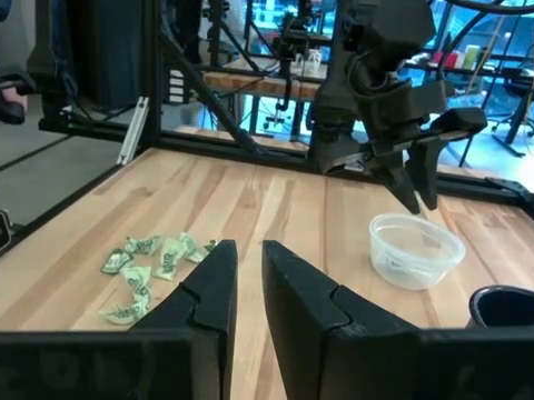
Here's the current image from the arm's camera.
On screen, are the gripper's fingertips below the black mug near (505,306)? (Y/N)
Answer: N
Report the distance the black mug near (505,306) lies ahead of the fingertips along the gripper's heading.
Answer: 14.7 centimeters
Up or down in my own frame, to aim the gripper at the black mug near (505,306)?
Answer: down
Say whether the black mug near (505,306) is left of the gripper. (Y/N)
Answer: N
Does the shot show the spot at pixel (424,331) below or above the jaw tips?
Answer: below
